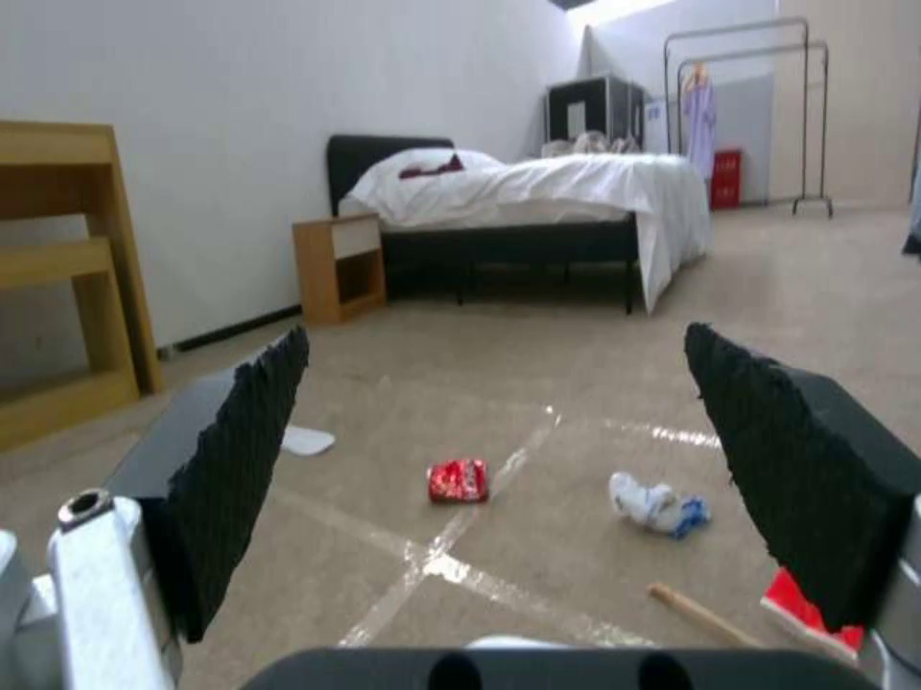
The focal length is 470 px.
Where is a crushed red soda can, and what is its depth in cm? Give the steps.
Position in the image: (459, 480)
Edge pixels: (428, 480), (486, 480)
Apparent span = 486 - 428 = 58 px
True span: about 12.8 cm
Distance = focal length * true span / apparent span = 470 * 12.8 / 58 = 103.7 cm
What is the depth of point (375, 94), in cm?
345.0
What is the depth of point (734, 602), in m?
0.704
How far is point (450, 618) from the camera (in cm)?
73.7
